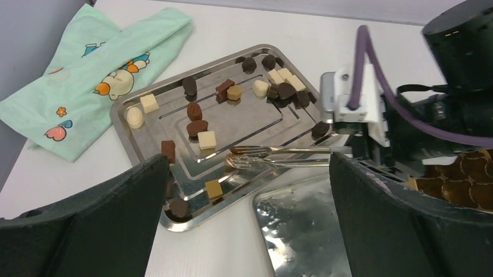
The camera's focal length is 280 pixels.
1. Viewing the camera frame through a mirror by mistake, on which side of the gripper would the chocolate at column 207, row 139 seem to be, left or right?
right
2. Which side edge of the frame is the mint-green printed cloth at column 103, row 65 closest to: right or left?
left
